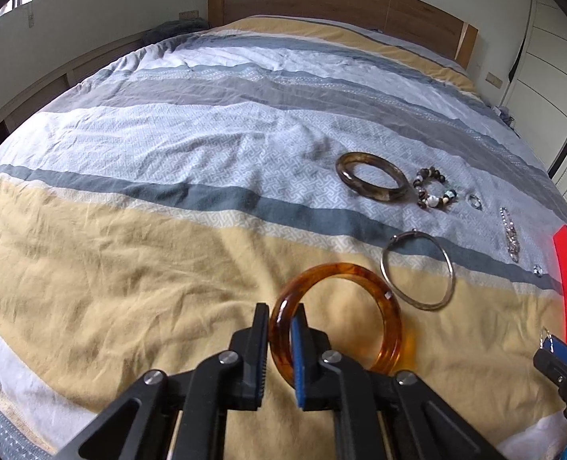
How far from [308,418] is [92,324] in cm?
14.9

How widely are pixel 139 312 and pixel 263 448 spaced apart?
10.9 centimetres

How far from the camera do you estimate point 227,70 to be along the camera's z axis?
0.446 metres

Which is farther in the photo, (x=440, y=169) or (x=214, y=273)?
(x=440, y=169)

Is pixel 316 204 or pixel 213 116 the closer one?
pixel 316 204

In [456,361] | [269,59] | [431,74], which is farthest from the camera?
[431,74]

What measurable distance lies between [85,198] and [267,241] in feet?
0.615

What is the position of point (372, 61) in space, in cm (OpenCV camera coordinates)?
(33.8, -64.7, 72.7)

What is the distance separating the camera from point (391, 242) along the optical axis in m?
0.182

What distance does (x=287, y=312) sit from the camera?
0.377ft

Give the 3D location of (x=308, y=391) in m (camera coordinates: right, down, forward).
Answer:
(0.008, 0.051, 0.065)

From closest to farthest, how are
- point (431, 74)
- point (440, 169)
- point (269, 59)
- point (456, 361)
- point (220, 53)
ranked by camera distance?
point (456, 361) < point (440, 169) < point (269, 59) < point (220, 53) < point (431, 74)

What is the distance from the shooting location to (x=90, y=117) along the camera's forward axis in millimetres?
296

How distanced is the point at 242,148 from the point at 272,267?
13.8 centimetres

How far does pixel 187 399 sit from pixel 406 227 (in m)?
0.201

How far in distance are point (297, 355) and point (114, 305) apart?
127 millimetres

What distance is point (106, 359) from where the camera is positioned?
0.107 meters

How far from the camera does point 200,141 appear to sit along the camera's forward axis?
240 mm

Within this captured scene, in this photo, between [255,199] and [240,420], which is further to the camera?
[255,199]

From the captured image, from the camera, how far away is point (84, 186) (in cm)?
19.1

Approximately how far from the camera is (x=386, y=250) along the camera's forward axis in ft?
0.584

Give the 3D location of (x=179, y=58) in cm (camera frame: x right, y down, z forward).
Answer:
(-30.5, -52.0, 55.1)

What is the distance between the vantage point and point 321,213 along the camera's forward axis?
192 millimetres
